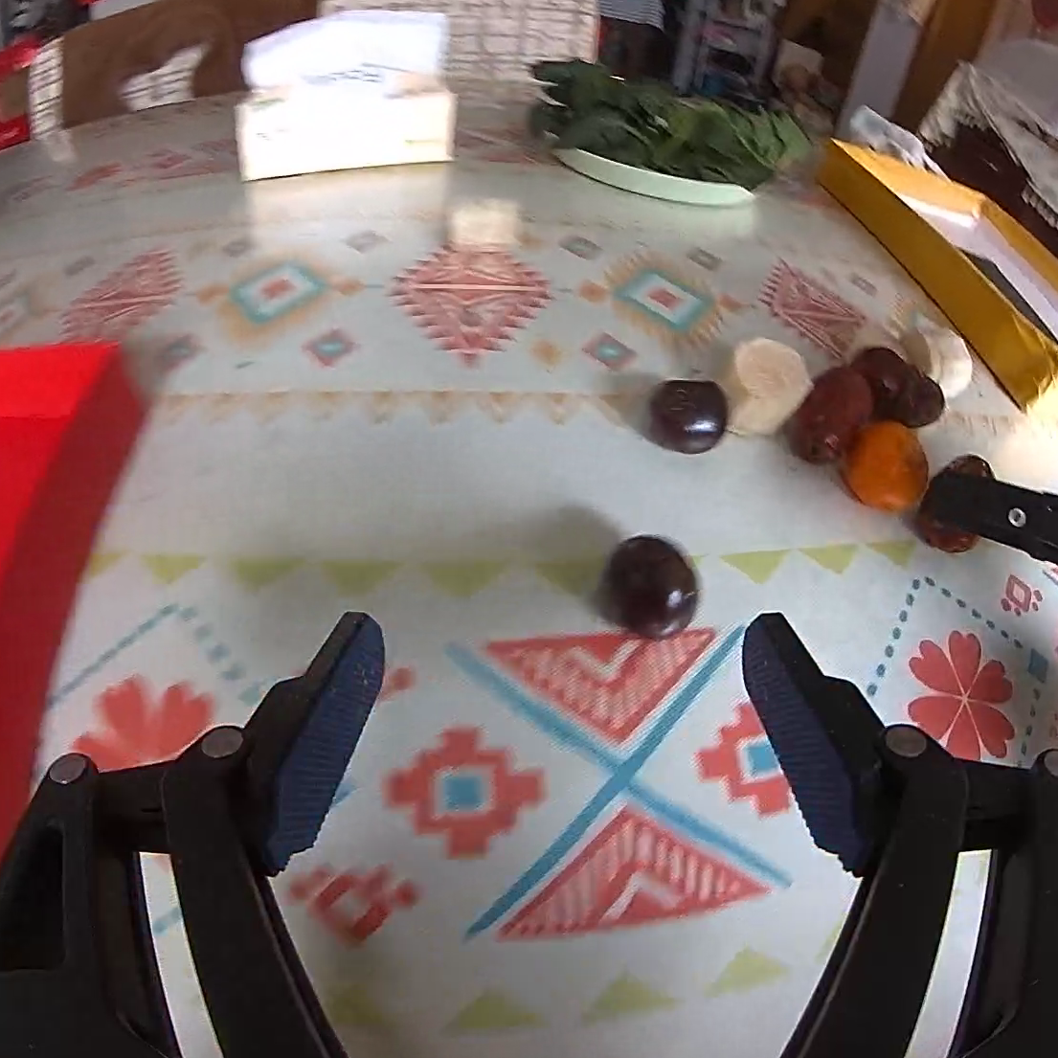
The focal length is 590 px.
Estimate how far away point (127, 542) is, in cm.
15.1
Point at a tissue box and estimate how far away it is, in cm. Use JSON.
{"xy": [286, 131], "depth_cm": 29.7}
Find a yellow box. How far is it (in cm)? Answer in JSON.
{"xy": [882, 191], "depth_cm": 37.4}
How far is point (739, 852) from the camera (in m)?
0.122
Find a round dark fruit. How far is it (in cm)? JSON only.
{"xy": [648, 594], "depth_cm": 14.6}
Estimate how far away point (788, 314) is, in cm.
28.7
